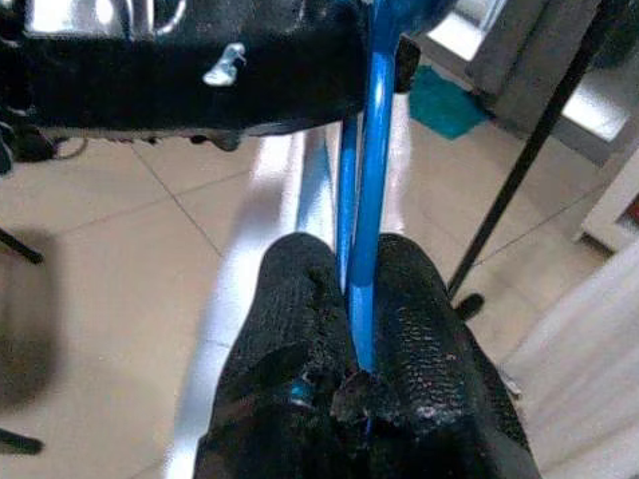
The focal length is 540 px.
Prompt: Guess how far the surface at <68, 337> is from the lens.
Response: 98.8 cm

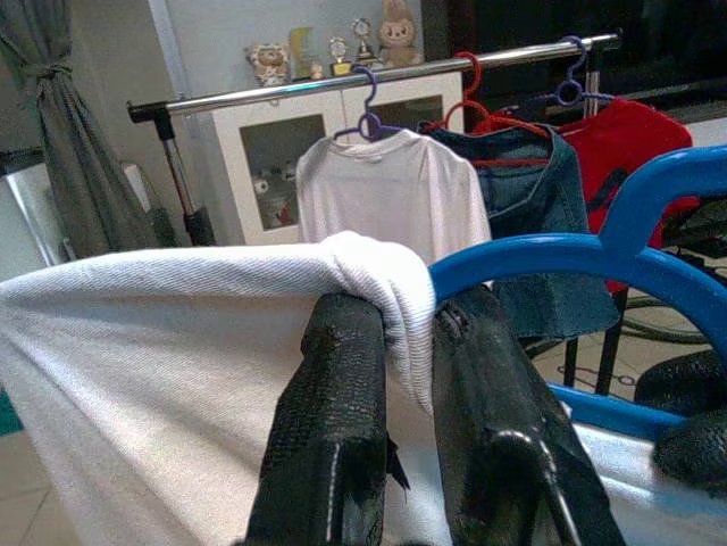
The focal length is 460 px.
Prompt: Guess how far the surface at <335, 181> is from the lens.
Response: 80.6 cm

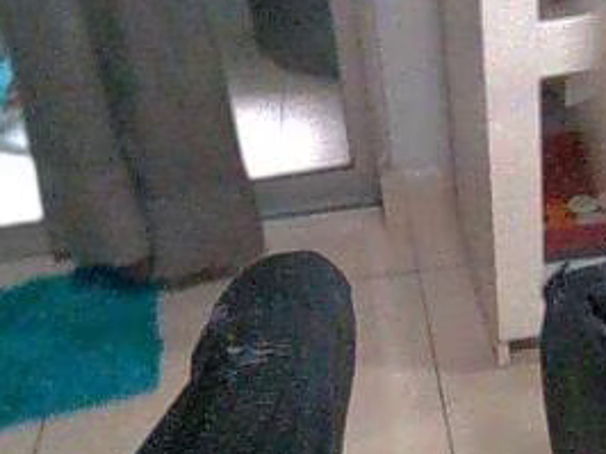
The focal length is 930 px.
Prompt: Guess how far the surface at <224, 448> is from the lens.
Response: 6.6 cm

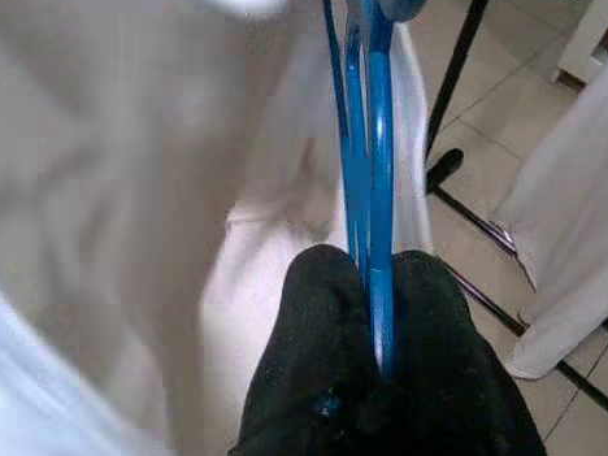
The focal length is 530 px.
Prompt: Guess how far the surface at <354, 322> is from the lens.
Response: 7.1 cm

